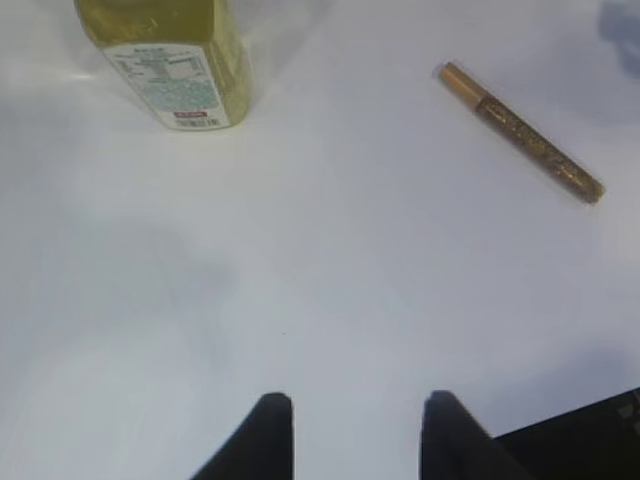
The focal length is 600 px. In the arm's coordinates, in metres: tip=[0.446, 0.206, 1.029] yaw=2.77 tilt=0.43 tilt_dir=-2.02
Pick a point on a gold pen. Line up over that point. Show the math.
Gold pen: pixel (484, 104)
Spot straight below the gripper: (337, 349)
Offset right in the image ≈ 0.092 m
Offset up in the image ≈ 0.156 m
Image right, in the arm's axes = (cos(yaw), sin(yaw)) = (cos(2.77), sin(2.77)) = (-0.932, 0.363)
Image up, in the arm's axes = (-sin(yaw), cos(yaw)) = (-0.363, -0.932)
Move = offset right × image right + offset up × image up = 0.092 × (-0.932, 0.363) + 0.156 × (-0.363, -0.932) = (-0.142, -0.112) m
New position = tip + move = (0.446, 0.206) + (-0.142, -0.112) = (0.304, 0.094) m
Length of the move = √((-0.142)² + (-0.112)²) = 0.181 m
Already lined up (within 0.02 m)? 0.181 ≥ 0.02, so no
